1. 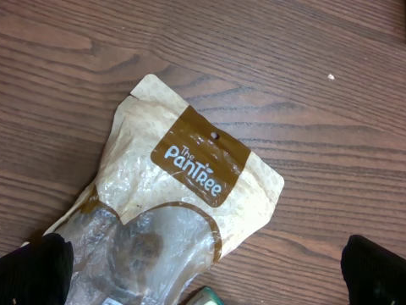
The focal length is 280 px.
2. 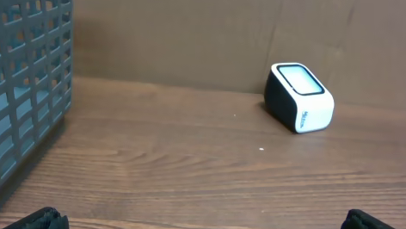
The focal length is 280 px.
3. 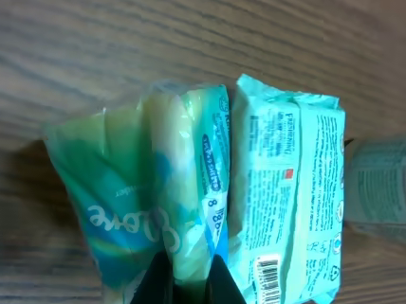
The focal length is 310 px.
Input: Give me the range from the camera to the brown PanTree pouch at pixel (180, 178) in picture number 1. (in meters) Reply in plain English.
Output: Close to 0.209 m.
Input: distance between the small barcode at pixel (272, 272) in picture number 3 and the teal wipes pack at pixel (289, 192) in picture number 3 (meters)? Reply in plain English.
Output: That's roughly 0.042 m.
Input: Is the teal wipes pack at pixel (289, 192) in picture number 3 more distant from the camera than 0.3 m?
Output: No.
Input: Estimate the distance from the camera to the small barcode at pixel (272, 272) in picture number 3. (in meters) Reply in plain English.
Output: Maybe 0.154 m.
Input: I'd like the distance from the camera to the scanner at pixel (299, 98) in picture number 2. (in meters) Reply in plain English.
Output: Approximately 0.480 m.
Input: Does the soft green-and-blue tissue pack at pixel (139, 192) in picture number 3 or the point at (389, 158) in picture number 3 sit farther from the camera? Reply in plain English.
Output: It would be the point at (389, 158) in picture number 3.
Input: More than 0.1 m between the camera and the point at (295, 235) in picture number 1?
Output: Yes.
